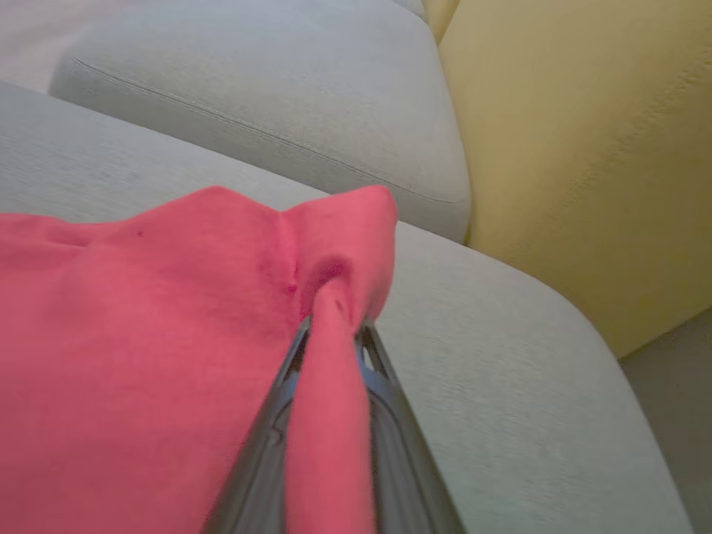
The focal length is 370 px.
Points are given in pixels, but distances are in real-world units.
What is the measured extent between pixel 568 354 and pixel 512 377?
0.084 m

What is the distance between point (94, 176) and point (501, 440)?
0.287m

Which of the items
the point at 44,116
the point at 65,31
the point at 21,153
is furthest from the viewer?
the point at 65,31

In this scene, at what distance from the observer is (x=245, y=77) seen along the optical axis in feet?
1.473

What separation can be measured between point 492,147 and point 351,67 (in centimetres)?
24.5

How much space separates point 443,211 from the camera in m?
0.484

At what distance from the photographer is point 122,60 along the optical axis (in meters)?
0.405

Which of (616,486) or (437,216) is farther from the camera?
(437,216)

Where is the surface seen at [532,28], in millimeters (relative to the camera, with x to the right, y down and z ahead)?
(277, -373, 610)

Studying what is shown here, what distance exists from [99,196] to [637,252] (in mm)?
519

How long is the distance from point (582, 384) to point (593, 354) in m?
0.056

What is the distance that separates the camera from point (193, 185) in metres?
0.253

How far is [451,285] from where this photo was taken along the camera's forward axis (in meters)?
0.290

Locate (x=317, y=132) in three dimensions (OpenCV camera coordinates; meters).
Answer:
(-0.047, -0.159, 0.444)

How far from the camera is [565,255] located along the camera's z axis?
0.449 m

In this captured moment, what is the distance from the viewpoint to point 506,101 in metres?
0.590

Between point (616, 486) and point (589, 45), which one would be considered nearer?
point (616, 486)

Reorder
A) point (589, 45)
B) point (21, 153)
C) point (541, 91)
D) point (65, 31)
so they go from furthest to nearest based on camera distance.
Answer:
point (65, 31), point (541, 91), point (589, 45), point (21, 153)

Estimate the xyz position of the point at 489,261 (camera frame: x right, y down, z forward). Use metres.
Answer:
(0.127, -0.005, 0.357)

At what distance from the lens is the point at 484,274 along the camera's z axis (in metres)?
0.330

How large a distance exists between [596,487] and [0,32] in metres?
1.603

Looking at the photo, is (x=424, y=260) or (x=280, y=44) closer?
(x=424, y=260)

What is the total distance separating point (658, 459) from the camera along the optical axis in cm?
25.6
